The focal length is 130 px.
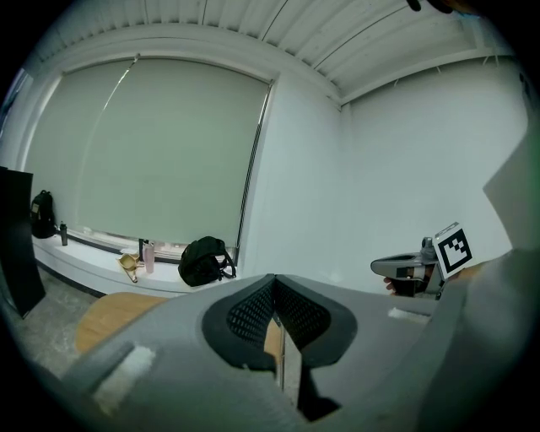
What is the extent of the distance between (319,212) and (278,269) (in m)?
0.72

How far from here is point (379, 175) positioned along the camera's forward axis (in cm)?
103.0

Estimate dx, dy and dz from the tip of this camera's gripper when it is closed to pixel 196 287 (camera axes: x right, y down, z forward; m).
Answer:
(-0.590, 0.521, 0.722)

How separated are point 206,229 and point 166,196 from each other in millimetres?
452

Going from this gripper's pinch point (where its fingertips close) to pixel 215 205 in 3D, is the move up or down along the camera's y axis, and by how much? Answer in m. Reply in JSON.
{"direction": "up", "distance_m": 0.129}

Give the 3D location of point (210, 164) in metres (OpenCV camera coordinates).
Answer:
(-0.533, -0.434, 1.028)

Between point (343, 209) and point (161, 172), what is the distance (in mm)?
1855

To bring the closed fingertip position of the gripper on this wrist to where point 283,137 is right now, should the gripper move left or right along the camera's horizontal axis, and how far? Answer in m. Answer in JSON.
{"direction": "right", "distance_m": 0.104}

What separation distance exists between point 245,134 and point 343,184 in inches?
48.11

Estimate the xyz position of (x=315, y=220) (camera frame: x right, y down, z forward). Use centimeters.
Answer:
(46.1, 7.0, 128.2)

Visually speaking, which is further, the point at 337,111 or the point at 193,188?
the point at 337,111

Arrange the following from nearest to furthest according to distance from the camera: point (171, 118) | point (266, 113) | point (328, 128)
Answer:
point (171, 118) < point (266, 113) < point (328, 128)

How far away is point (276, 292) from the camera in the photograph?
99 mm

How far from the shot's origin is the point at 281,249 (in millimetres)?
1138

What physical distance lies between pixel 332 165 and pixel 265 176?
0.86m

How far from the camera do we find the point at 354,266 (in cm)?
114.1

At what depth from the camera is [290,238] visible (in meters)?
1.17

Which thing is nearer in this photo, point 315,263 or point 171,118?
point 171,118

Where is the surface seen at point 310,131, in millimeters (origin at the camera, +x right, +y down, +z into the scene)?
(426, -880, 1184)

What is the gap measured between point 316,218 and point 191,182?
124.4 centimetres

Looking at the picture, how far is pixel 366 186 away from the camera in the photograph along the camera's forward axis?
45.23 inches

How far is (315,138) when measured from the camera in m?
1.22

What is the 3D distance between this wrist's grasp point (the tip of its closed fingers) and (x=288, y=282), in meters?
0.02

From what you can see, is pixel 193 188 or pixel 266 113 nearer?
pixel 193 188

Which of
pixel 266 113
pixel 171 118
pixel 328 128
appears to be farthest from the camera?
pixel 328 128

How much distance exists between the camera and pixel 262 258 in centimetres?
106.5

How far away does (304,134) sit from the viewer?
1.15 meters
